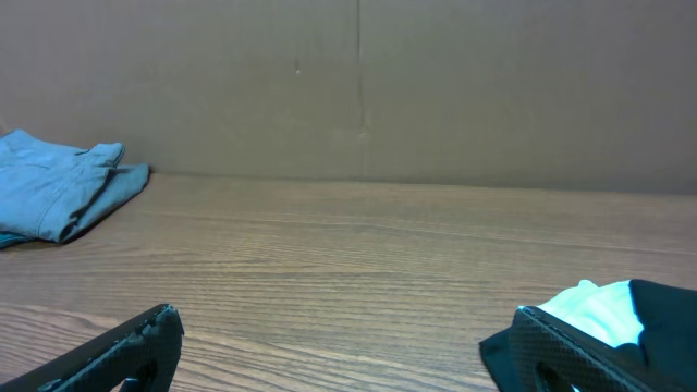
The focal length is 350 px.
**Question:** Report fingertip-to-black shirt at (667, 317) range. (Unit: inches)
**Answer:** 13.8 in.

